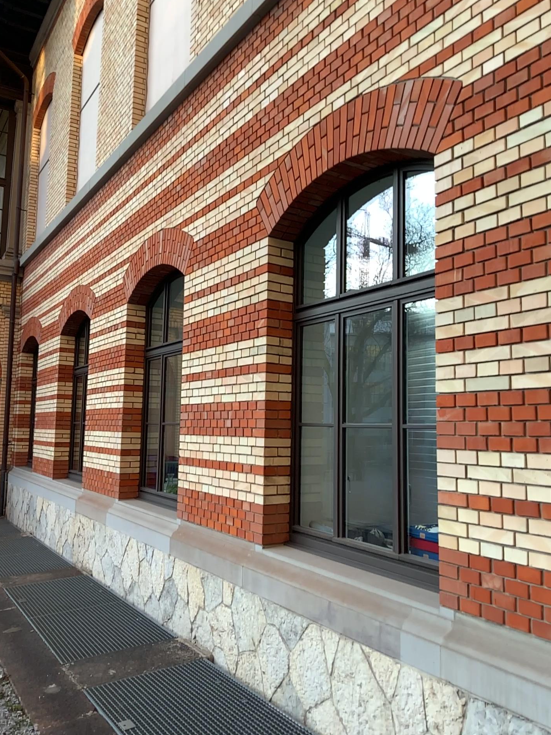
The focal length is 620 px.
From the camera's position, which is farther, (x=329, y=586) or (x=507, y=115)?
(x=329, y=586)

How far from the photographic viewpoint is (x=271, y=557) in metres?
4.37

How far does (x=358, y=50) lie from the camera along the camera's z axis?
3.98 metres

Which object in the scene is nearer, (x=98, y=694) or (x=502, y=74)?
(x=502, y=74)

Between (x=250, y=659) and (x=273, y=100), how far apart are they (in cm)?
417

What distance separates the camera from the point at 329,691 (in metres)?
3.59

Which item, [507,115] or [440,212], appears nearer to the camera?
[507,115]

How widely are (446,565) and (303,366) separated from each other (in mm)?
2179

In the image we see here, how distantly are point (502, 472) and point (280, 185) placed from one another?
2792 mm

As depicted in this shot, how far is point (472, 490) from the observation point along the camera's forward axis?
298 cm

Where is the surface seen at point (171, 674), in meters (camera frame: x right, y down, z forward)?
(-0.73, 2.16, 4.37)

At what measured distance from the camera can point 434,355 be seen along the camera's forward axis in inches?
126

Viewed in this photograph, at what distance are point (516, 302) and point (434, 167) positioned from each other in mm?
1021

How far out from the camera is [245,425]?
4.88 meters

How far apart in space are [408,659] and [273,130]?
377 cm

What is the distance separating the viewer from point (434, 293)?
3244 mm

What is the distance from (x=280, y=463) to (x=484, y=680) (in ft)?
7.38

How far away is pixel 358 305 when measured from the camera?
4.23m

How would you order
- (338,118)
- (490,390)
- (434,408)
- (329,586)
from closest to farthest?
(490,390) < (434,408) < (329,586) < (338,118)

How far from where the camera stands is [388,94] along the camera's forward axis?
12.1 feet

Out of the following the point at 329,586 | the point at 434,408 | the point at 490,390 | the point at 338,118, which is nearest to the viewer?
the point at 490,390

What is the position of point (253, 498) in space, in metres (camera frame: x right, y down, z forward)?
(-0.17, 1.01, 4.76)

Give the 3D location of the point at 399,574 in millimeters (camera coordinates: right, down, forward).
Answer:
(730, 1217, 3644)
